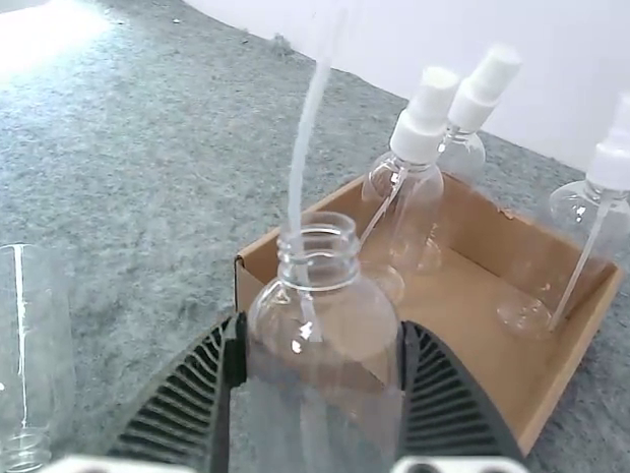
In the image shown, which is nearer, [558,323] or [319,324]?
[319,324]

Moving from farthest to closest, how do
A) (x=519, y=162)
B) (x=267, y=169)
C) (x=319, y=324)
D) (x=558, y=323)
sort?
1. (x=519, y=162)
2. (x=267, y=169)
3. (x=558, y=323)
4. (x=319, y=324)

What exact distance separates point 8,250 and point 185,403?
0.827 feet

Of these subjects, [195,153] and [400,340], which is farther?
[195,153]

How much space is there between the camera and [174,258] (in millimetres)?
295

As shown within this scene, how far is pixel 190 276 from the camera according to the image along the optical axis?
288 mm

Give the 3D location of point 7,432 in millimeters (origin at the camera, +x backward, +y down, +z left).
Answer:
(-210, 89, 140)

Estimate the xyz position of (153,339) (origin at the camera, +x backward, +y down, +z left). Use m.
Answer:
(-0.254, 0.056, 0.088)

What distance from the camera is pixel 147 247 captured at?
299mm

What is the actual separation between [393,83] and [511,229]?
259 mm

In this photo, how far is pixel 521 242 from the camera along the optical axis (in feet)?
0.986

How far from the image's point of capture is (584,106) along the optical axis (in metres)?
0.400

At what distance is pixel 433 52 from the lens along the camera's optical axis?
456mm

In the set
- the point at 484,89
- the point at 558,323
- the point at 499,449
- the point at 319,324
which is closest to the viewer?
the point at 499,449

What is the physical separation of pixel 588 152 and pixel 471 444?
1.383ft

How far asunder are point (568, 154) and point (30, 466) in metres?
0.466

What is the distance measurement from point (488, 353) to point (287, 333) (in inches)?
7.71

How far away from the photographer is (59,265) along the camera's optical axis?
0.922ft

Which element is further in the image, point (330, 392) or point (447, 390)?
point (330, 392)

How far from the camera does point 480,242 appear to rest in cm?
32.1

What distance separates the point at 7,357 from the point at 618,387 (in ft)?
1.098

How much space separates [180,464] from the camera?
0.080 metres

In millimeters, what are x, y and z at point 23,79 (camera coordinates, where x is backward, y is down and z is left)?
(-434, -146, 272)
